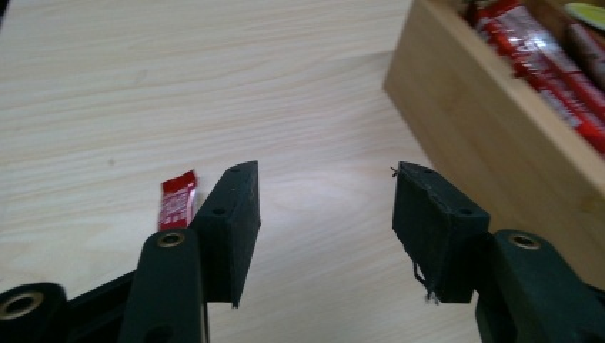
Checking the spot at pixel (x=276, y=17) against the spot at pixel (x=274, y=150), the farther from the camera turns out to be the spot at pixel (x=276, y=17).
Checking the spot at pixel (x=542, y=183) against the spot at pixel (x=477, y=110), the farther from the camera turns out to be the spot at pixel (x=477, y=110).
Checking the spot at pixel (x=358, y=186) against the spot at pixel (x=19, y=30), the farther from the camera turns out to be the spot at pixel (x=19, y=30).
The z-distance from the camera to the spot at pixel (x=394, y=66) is 225 mm.
